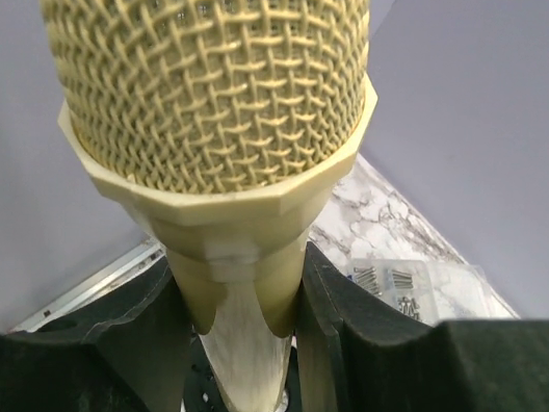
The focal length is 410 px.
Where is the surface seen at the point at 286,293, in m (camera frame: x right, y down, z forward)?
(0.003, 0.022, 0.105)

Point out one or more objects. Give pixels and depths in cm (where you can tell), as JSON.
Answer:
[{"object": "microphone", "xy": [213, 81], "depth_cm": 5.5}, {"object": "stand", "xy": [204, 411]}]

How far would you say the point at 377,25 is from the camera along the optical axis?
0.594 m

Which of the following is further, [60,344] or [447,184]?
[447,184]

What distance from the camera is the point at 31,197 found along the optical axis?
0.323 metres

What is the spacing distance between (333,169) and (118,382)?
0.165ft

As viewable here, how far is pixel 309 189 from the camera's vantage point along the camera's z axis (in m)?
0.070

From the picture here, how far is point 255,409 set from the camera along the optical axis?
0.556ft

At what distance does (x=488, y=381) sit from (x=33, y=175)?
338 mm

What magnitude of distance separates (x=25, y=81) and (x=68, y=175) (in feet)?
0.381

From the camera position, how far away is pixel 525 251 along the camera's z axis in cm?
63.5

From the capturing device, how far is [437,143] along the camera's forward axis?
25.31 inches

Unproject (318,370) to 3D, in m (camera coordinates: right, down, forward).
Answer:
(0.010, 0.036, 0.089)

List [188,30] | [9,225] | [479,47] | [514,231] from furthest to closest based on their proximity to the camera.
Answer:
[514,231], [479,47], [9,225], [188,30]

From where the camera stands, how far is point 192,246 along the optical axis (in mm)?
74

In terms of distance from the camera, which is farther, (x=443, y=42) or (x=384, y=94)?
(x=384, y=94)

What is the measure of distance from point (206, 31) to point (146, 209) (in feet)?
0.098

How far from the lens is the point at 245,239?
0.073 metres
